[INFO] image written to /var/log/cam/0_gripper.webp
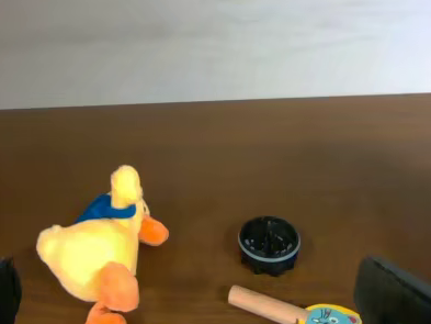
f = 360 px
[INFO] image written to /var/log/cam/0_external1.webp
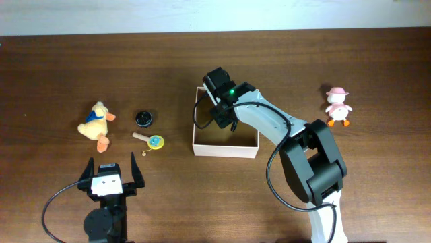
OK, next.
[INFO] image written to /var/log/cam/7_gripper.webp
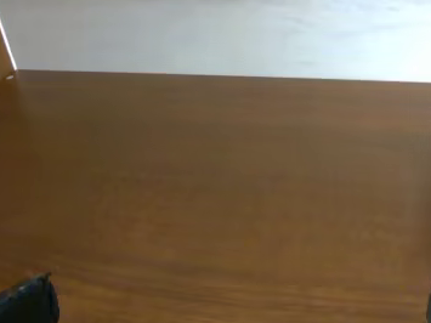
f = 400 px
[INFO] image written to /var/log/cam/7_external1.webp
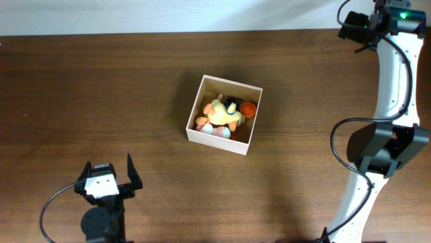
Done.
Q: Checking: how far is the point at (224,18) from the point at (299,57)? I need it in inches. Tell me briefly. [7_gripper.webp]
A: They're about 5.0 inches apart.
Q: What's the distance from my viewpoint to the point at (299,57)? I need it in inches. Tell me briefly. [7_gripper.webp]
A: About 23.3 inches.
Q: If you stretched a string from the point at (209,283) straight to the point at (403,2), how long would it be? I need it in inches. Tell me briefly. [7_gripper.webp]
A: Close to 17.9 inches.
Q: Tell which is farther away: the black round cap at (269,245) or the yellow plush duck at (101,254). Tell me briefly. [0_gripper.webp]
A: The black round cap is further away.
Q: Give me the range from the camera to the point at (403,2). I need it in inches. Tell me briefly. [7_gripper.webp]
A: I'd estimate 20.2 inches.
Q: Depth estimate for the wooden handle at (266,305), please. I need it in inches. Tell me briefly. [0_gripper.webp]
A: The wooden handle at (266,305) sits about 10.6 inches away.
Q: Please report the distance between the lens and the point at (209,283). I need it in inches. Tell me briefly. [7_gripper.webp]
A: 12.0 inches or so.
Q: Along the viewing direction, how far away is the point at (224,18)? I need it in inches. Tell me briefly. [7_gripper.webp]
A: Around 23.1 inches.
